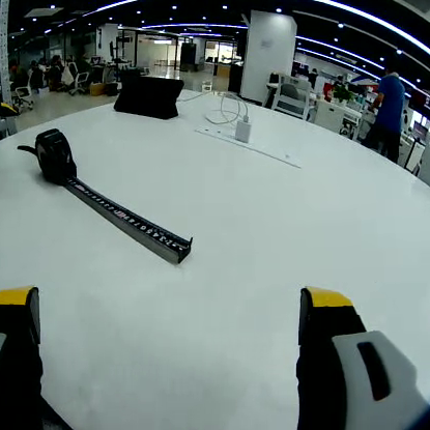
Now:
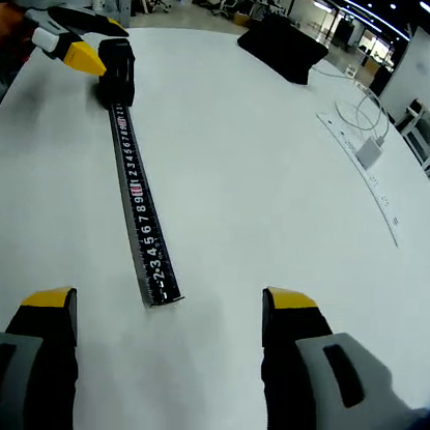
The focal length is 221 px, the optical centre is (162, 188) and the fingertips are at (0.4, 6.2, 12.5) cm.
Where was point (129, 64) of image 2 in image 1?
[67, 145]
